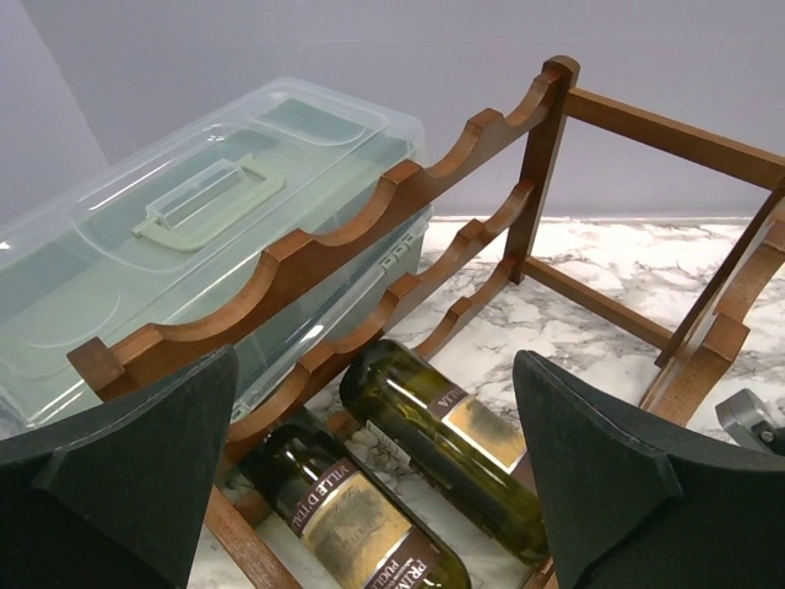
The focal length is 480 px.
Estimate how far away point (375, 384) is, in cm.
37.9
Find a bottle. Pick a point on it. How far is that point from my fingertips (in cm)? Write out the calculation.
Where the fingertips would meet: at (374, 361), depth: about 14.9 cm
Bottle: at (347, 518), depth: about 34.1 cm
Ahead = object depth - fingertip depth = 34.1 - 14.9 = 19.2 cm
Right of the fingertips: about -2.8 cm
Down from the fingertips: about 13.6 cm
Total distance = sqrt(ahead^2 + right^2 + down^2) = sqrt(19.2^2 + (-2.8)^2 + 13.6^2) = 23.7 cm
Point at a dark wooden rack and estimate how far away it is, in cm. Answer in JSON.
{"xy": [696, 352], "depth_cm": 22.3}
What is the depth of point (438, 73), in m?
0.55
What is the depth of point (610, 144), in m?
0.62
